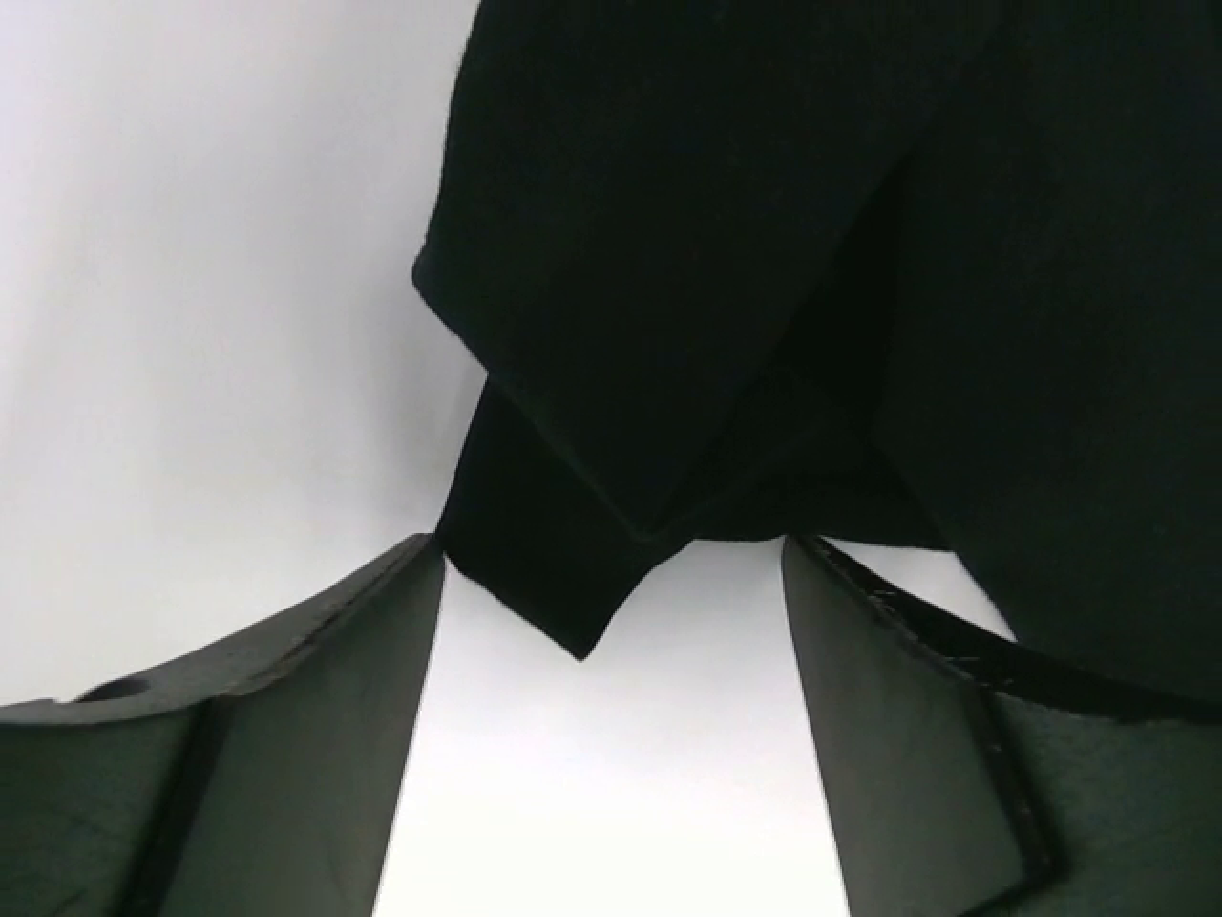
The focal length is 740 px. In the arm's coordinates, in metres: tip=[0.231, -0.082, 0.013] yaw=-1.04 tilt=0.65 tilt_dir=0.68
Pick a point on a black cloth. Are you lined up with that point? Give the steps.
Black cloth: pixel (863, 272)
Where the gripper would land, going straight down: (605, 545)
Gap right in the picture ~ 0.046 m
Gap up in the picture ~ 0.054 m
Picture right, in the arm's axes = (cos(yaw), sin(yaw)) = (cos(-1.04), sin(-1.04)) = (0.506, -0.862)
Picture up, in the arm's axes = (-sin(yaw), cos(yaw)) = (0.862, 0.506)
Move = gap right * picture right + gap up * picture up = 0.046 * (0.506, -0.862) + 0.054 * (0.862, 0.506) = (0.070, -0.012) m
New position = tip + move = (0.231, -0.082) + (0.070, -0.012) = (0.301, -0.094) m
Length of the move = sqrt(0.070**2 + (-0.012)**2) = 0.071 m
Lined up (within 0.02 m)? 0.071 >= 0.02, so no
